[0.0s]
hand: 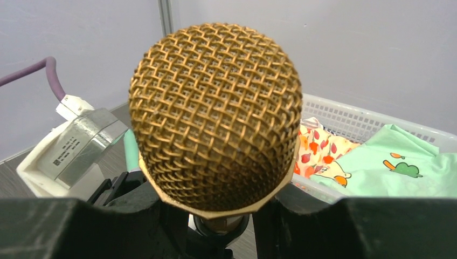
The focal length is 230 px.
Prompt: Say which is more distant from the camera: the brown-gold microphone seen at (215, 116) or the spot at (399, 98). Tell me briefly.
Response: I think the spot at (399, 98).

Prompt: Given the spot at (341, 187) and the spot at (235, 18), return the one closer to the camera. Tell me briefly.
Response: The spot at (341, 187) is closer.

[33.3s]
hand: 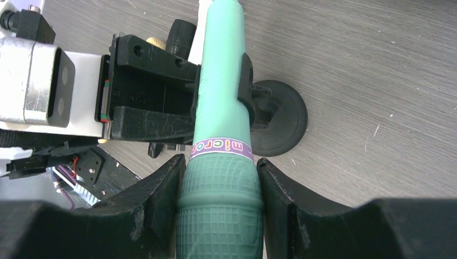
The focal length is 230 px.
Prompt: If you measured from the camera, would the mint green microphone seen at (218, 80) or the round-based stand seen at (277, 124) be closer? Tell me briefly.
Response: The mint green microphone, I think.

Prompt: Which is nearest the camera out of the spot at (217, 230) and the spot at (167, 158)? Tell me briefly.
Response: Closer: the spot at (217, 230)

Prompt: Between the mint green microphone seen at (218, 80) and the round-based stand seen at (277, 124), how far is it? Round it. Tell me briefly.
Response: About 8 inches apart.

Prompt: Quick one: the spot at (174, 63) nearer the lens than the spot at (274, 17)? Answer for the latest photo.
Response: yes

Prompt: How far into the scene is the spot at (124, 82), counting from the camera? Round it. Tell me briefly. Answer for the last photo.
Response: Close to 7 inches.

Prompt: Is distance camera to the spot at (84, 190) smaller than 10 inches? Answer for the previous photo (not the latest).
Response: yes

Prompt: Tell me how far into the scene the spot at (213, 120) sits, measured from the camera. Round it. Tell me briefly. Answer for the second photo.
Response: Estimated at 5 inches.

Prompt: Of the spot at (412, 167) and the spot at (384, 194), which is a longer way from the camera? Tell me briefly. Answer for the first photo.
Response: The spot at (412, 167) is more distant.

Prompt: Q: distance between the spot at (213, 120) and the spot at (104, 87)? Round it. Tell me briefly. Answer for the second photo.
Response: Just about 4 inches.

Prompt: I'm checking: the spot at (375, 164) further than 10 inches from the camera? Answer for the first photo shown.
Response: yes

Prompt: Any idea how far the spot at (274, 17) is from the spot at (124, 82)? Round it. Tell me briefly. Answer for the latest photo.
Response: About 10 inches, straight-line.

